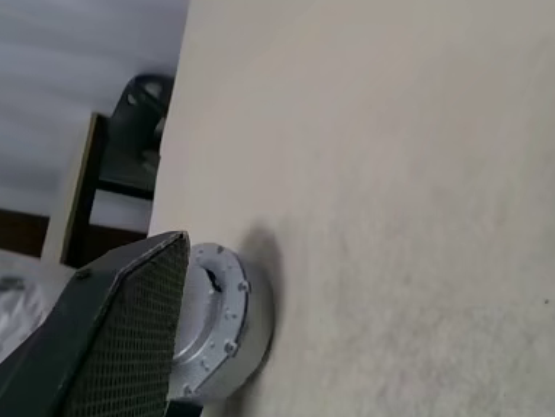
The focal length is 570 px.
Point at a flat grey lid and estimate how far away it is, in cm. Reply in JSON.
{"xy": [205, 307], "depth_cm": 30.3}
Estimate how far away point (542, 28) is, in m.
0.203
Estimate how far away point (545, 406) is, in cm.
16.7
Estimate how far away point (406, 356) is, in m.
0.225
